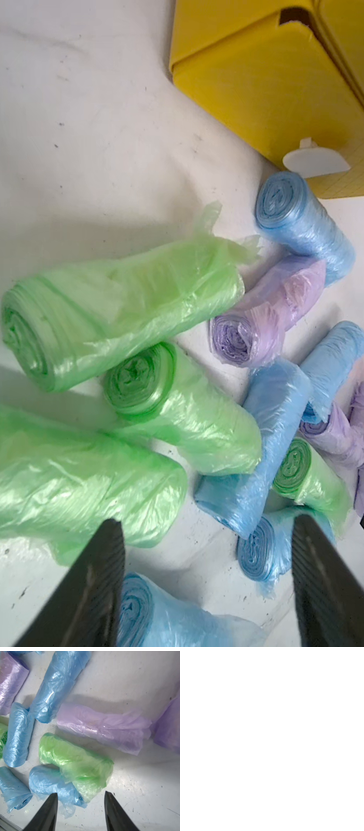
Measured sideways from the fingers, the position of the blue roll at 49,783 is 4.8 cm left.
Counting only the direction the gripper points, the green roll at 76,766 is ahead of the jaw tips by 3.3 cm.
Seen from the wrist camera, the green roll at 76,766 is offset from the fingertips by 0.6 cm left.
The forward offset of the blue roll at 49,783 from the gripper's fingertips along the tool axis is 4.5 cm.
